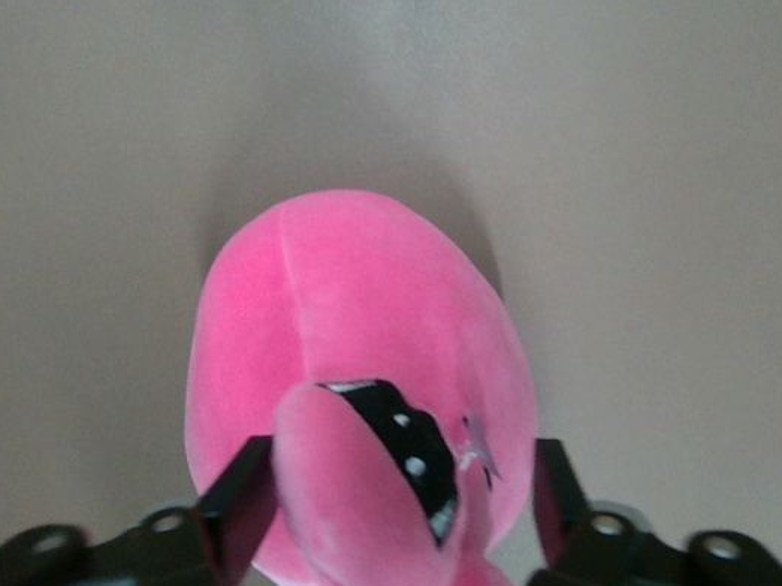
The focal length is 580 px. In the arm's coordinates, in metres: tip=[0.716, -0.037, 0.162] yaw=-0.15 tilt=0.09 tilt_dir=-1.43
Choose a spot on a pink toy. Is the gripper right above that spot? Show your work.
Pink toy: at (353, 341)
Spot straight below the gripper: (406, 485)
Offset right in the picture ~ -0.015 m
Offset up in the picture ~ 0.039 m
Picture right, in the arm's axes = (cos(yaw), sin(yaw)) = (cos(-0.15), sin(-0.15)) = (0.989, -0.149)
Picture up, in the arm's axes = (-sin(yaw), cos(yaw)) = (0.149, 0.989)
Move = offset right * picture right + offset up * picture up = -0.015 * (0.989, -0.149) + 0.039 * (0.149, 0.989) = (-0.009, 0.041) m
Target = tip + move = (0.716, -0.037) + (-0.009, 0.041) = (0.707, 0.004) m
Length of the move = sqrt((-0.009)**2 + 0.041**2) = 0.042 m
Lined up (within 0.02 m)? 0.042 >= 0.02, so no
